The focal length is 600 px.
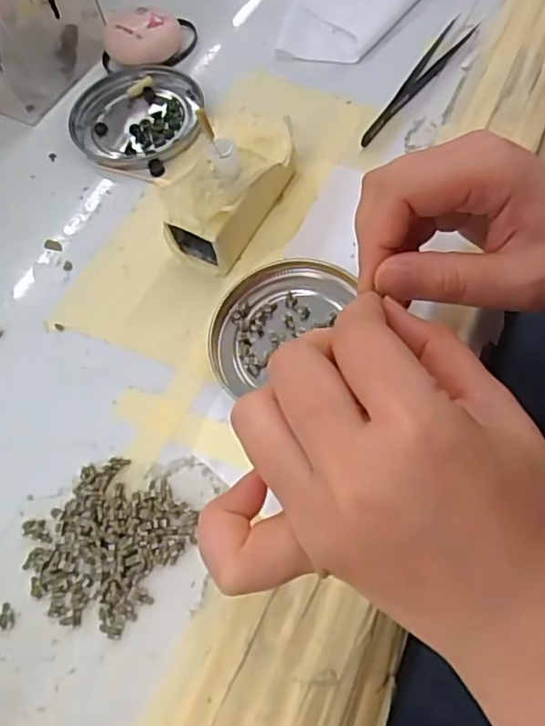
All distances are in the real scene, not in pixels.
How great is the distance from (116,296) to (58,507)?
4.07 inches

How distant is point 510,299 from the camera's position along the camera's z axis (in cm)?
22.0

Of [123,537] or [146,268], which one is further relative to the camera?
[146,268]

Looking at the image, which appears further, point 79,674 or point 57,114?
point 57,114

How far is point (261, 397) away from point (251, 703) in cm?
11.5

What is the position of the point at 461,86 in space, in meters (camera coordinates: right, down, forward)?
(0.115, -0.169, 0.340)

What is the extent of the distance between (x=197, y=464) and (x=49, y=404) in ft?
0.26

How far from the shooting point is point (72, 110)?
363 millimetres

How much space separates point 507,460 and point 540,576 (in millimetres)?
30

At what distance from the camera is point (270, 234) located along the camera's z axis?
316mm

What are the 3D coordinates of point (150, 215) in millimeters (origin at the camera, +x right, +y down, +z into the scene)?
(-67, -82, 332)

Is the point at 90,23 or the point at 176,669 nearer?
the point at 176,669

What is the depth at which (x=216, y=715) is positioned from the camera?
0.23 metres

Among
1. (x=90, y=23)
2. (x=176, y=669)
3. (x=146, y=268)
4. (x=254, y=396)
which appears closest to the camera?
(x=254, y=396)

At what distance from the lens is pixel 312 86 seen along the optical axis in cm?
36.4

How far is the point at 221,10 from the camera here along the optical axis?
391 mm

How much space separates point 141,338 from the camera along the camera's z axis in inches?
12.03

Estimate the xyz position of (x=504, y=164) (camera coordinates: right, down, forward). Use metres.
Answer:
(0.085, -0.073, 0.208)

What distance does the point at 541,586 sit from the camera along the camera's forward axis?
0.539ft

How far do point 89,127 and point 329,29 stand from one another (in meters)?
0.17

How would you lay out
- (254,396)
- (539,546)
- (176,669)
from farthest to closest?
(176,669) > (254,396) > (539,546)

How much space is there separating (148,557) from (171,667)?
0.04 m

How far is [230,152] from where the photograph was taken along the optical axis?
0.911 feet
